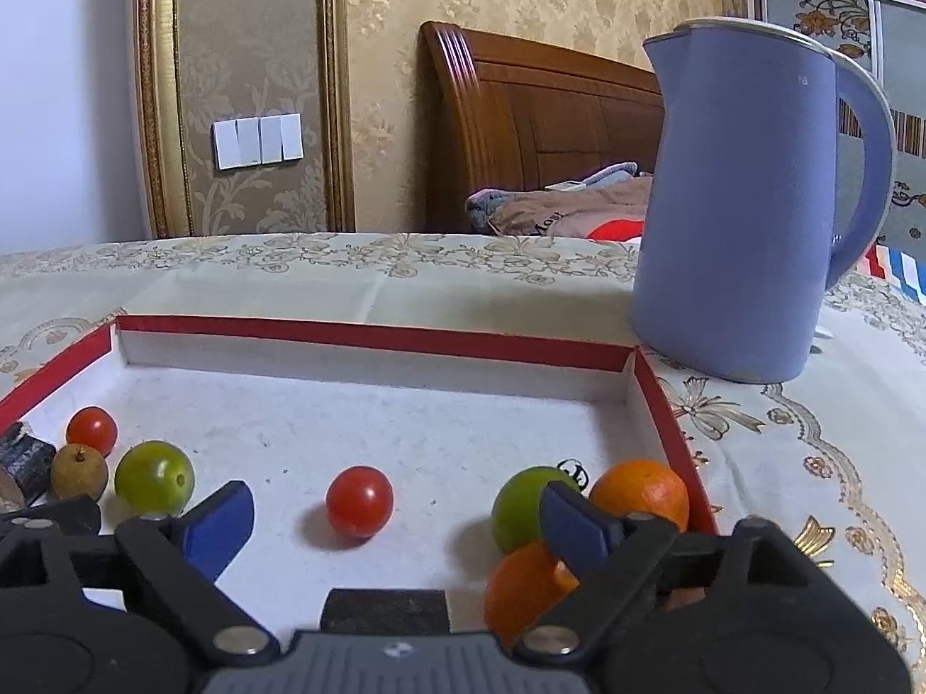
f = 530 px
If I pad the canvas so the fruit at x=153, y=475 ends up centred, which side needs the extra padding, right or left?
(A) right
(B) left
(B) left
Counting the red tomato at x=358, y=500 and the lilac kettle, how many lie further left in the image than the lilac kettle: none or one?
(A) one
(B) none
(A) one
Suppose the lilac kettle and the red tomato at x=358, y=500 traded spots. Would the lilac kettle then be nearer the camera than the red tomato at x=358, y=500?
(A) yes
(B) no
(A) yes
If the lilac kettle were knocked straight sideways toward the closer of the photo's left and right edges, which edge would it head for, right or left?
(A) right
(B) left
(A) right
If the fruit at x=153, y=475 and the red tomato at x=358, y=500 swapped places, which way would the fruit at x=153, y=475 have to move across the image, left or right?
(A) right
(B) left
(A) right
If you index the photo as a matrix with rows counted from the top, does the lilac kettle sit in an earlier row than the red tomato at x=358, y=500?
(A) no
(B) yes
(B) yes
